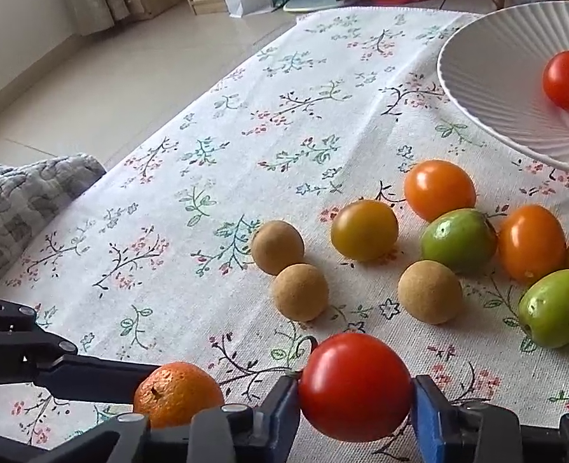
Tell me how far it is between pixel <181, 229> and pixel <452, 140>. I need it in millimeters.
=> 167
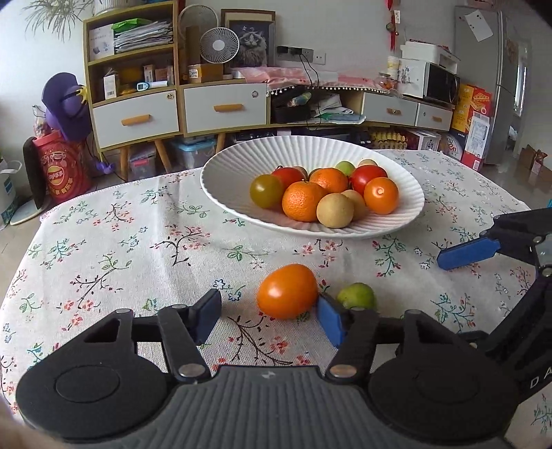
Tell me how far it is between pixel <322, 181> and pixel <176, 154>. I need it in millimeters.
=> 1074
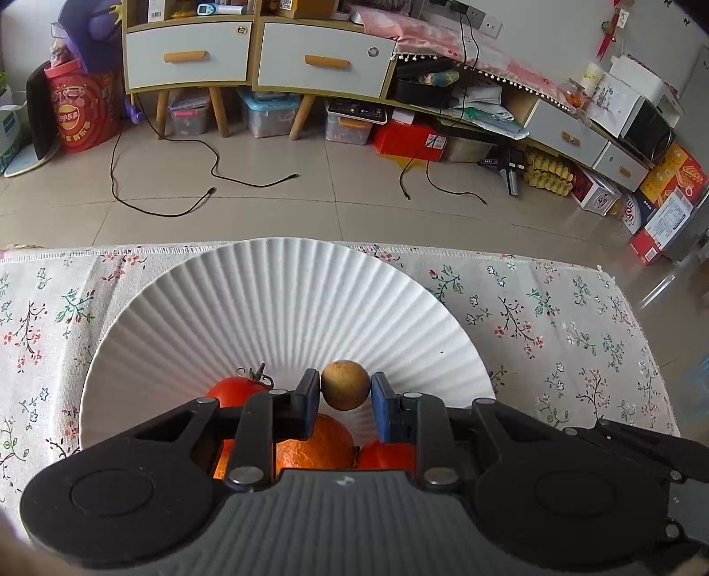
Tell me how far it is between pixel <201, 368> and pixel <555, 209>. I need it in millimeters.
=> 1412
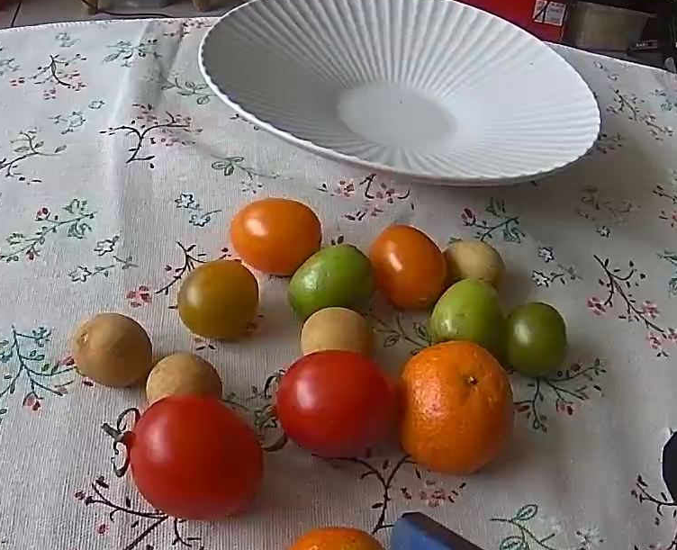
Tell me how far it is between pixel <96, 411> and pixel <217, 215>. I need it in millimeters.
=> 113
